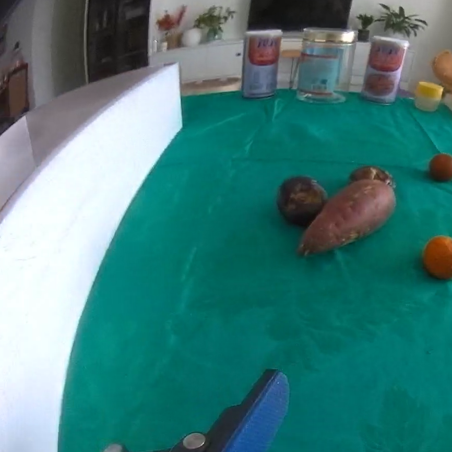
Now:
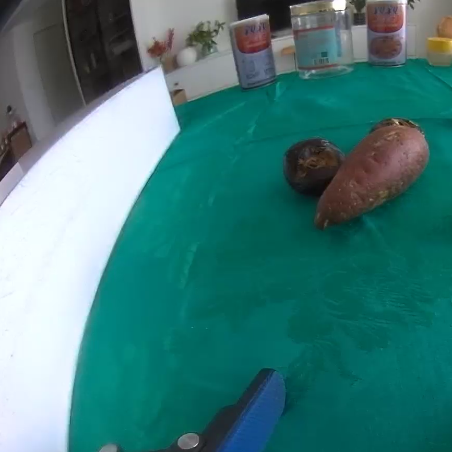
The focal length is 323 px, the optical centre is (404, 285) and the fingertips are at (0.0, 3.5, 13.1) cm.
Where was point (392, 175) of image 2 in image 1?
[363, 222]
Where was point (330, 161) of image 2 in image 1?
[315, 198]
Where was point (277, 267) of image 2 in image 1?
[263, 280]
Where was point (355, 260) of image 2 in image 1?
[324, 284]
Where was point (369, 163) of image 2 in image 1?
[347, 211]
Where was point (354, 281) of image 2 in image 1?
[321, 300]
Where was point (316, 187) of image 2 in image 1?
[301, 218]
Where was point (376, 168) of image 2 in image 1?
[351, 216]
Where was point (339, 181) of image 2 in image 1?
[321, 220]
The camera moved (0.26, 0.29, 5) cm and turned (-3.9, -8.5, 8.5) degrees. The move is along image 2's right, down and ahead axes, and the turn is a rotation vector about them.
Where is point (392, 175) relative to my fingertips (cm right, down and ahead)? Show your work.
In image 1: (363, 222)
Lens distortion: too large to triangulate
Depth by eye ≈ 16.2 cm
Right of the camera ≈ -0.6 cm
Down from the camera ≈ -5.8 cm
Offset = (right, down, depth) - fingertips = (-0.6, -5.8, 16.2) - (0.0, 3.5, 13.1) = (-0.6, -9.3, 3.1) cm
Between the fingers? no
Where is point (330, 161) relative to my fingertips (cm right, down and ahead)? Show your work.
In image 1: (315, 198)
Lens distortion: too large to triangulate
Depth by eye ≈ 18.0 cm
Right of the camera ≈ -4.4 cm
Down from the camera ≈ -7.5 cm
Offset = (right, down, depth) - fingertips = (-4.4, -7.5, 18.0) - (0.0, 3.5, 13.1) = (-4.4, -11.0, 4.9) cm
Between the fingers? no
